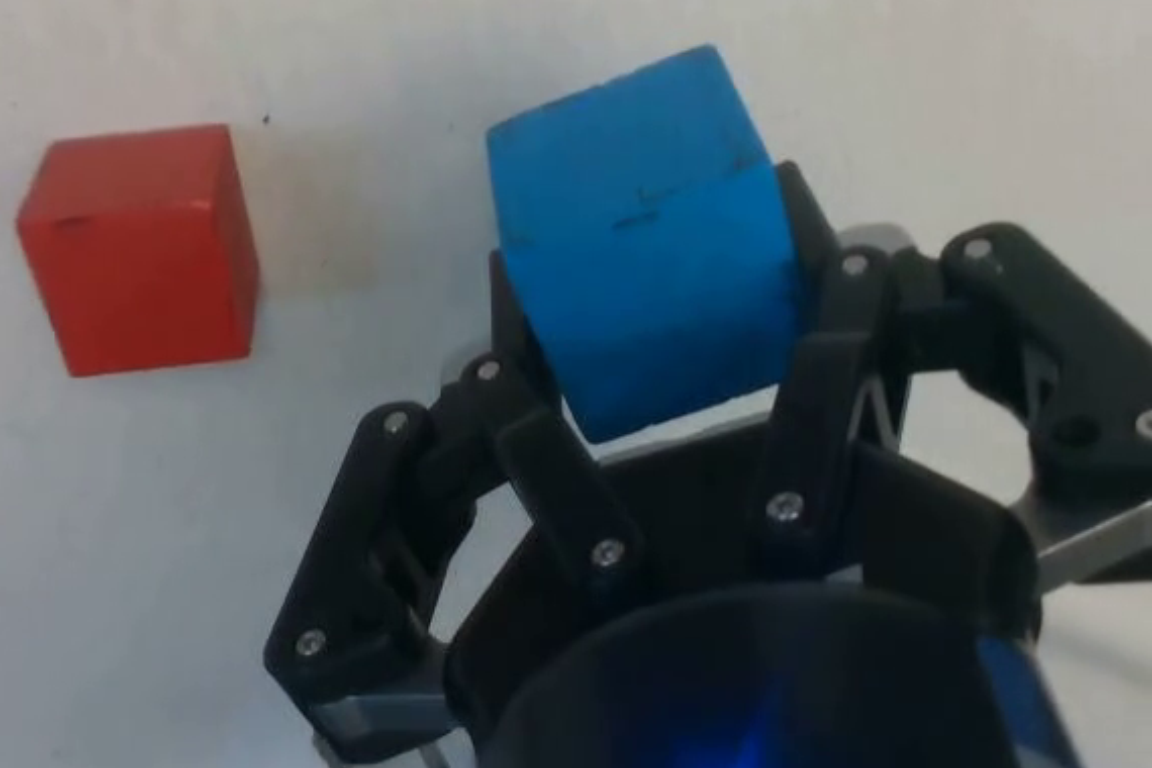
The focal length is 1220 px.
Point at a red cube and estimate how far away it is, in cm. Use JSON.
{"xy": [142, 247], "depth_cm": 31.5}
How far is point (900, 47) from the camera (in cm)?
35.4
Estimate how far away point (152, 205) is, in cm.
31.1
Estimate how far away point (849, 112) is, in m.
0.365
